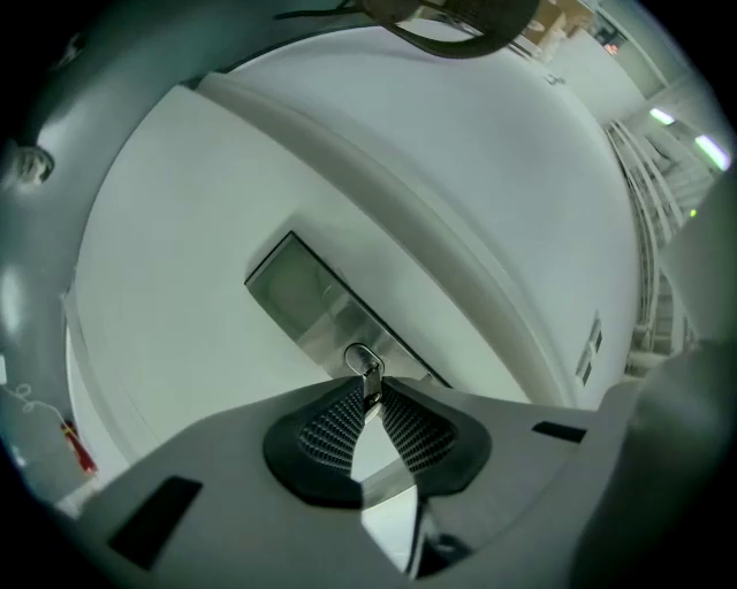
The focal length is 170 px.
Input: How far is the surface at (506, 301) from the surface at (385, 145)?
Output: 0.286 m
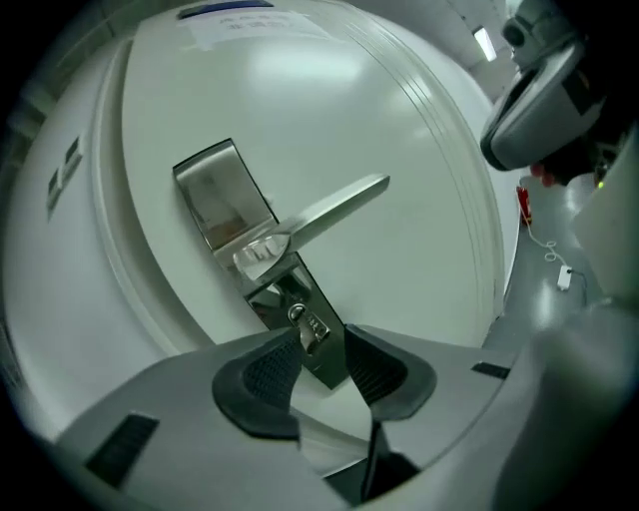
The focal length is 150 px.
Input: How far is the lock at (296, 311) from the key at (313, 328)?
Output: 0.029 m
